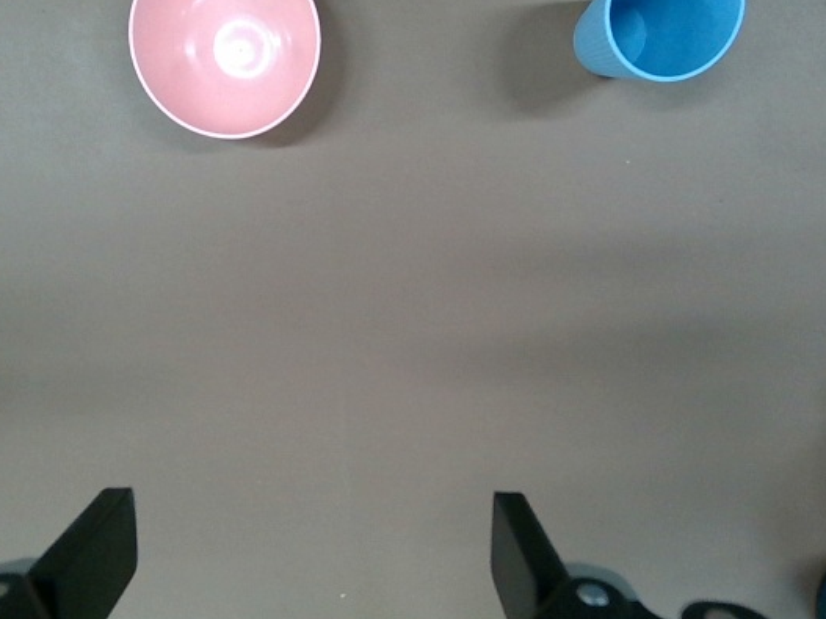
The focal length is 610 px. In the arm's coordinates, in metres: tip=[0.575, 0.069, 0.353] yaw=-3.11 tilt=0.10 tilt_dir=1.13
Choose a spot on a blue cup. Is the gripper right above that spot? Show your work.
Blue cup: pixel (665, 11)
Where the gripper would land: (361, 270)
Error right in the picture: about 0.220 m
Error up in the picture: about 0.193 m
Picture right, in the arm's axes = (cos(yaw), sin(yaw)) = (cos(-3.11), sin(-3.11)) = (-1.000, -0.032)
Picture up, in the arm's axes = (-sin(yaw), cos(yaw)) = (0.032, -1.000)
Move = error right * picture right + error up * picture up = 0.220 * (-1.000, -0.032) + 0.193 * (0.032, -1.000) = (-0.214, -0.200) m
New position = tip + move = (0.575, 0.069) + (-0.214, -0.200) = (0.361, -0.131) m
Distance to move = sqrt((-0.214)^2 + (-0.200)^2) = 0.293 m
Lined up (within 0.02 m)? 0.293 >= 0.02, so no
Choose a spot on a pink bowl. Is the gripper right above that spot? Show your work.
Pink bowl: pixel (226, 35)
Where the gripper would land: (361, 270)
Error right in the picture: about -0.101 m
Error up in the picture: about 0.186 m
Picture right, in the arm's axes = (cos(yaw), sin(yaw)) = (cos(-3.11), sin(-3.11)) = (-1.000, -0.032)
Picture up, in the arm's axes = (-sin(yaw), cos(yaw)) = (0.032, -1.000)
Move = error right * picture right + error up * picture up = -0.101 * (-1.000, -0.032) + 0.186 * (0.032, -1.000) = (0.107, -0.183) m
New position = tip + move = (0.575, 0.069) + (0.107, -0.183) = (0.682, -0.114) m
Distance to move = sqrt(0.107^2 + (-0.183)^2) = 0.212 m
Lined up (within 0.02 m)? 0.212 >= 0.02, so no
